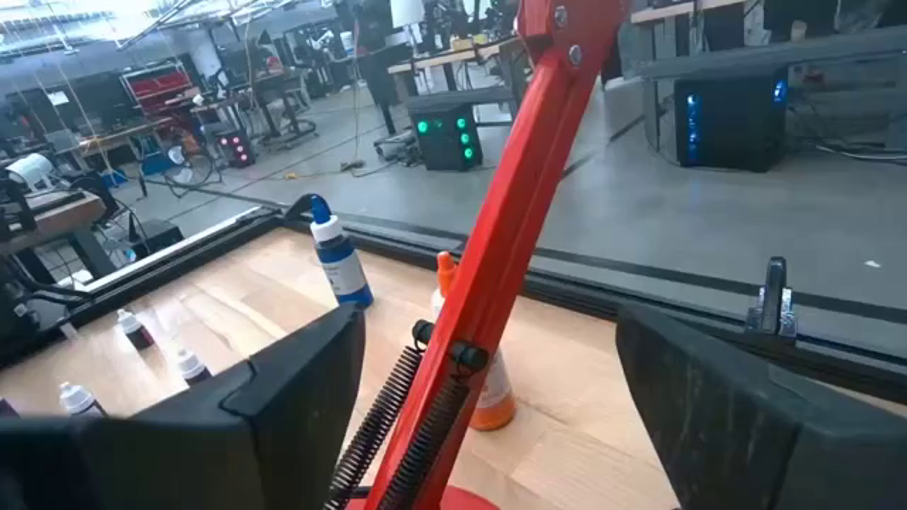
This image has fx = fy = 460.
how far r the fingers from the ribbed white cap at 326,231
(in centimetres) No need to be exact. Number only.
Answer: 34
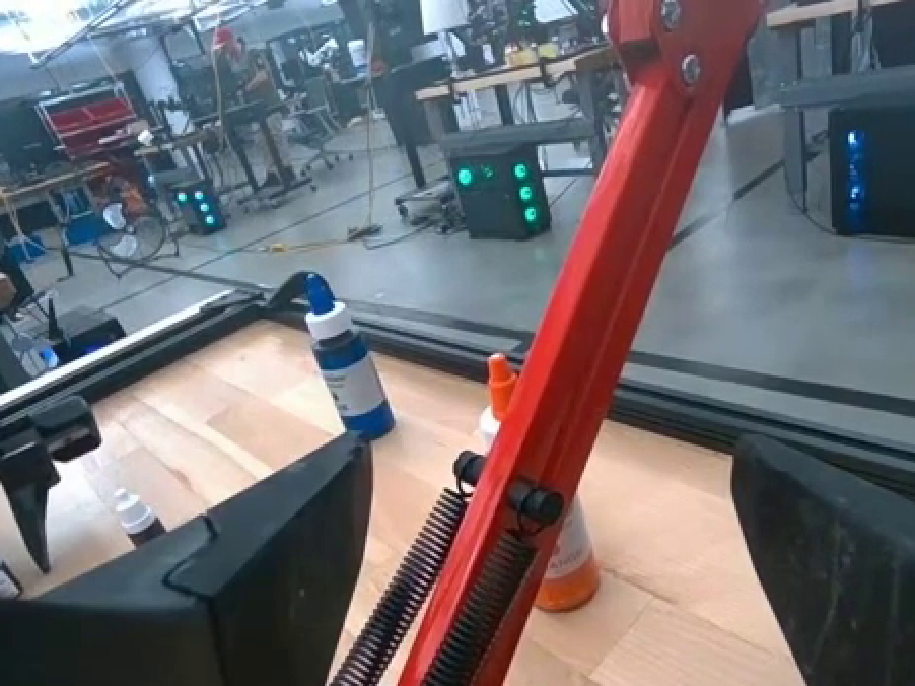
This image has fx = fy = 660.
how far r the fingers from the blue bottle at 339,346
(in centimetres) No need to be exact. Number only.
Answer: 34
